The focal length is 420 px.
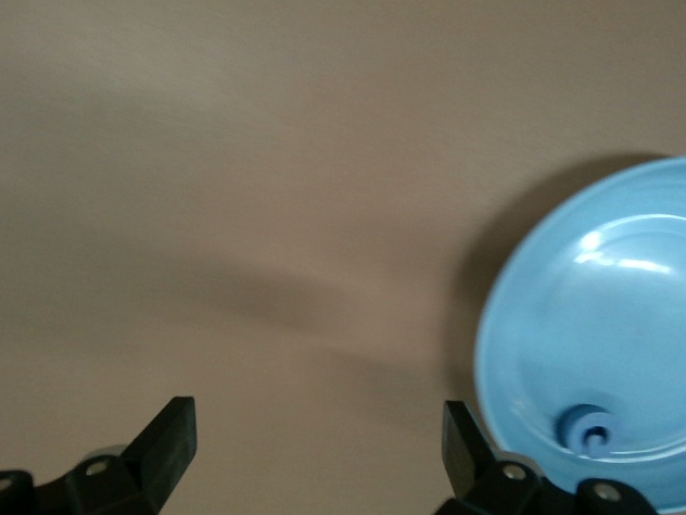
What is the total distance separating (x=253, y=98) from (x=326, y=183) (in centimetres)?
5.7

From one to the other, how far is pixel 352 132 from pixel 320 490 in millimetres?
217

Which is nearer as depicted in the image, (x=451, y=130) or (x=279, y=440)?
(x=451, y=130)

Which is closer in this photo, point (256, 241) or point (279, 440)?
point (256, 241)

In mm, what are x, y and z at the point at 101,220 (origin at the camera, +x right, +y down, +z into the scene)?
(-132, -21, 230)

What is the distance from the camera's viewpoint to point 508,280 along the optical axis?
21.8 cm

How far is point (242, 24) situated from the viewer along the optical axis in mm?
209

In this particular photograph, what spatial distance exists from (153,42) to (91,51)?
1.27 inches

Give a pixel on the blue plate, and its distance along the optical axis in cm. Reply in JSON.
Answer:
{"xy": [604, 311], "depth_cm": 23.4}

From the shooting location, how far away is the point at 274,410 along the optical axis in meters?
0.252

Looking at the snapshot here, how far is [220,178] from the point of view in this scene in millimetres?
225

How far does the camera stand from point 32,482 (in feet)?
0.364

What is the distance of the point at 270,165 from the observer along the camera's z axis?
22.3cm

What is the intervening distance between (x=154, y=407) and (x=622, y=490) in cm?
24.1

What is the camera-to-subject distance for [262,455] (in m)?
0.258

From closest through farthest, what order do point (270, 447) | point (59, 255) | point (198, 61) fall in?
point (198, 61) → point (59, 255) → point (270, 447)

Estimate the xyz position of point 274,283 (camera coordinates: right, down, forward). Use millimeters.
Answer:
(-38, 14, 236)

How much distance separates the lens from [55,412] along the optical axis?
255 mm
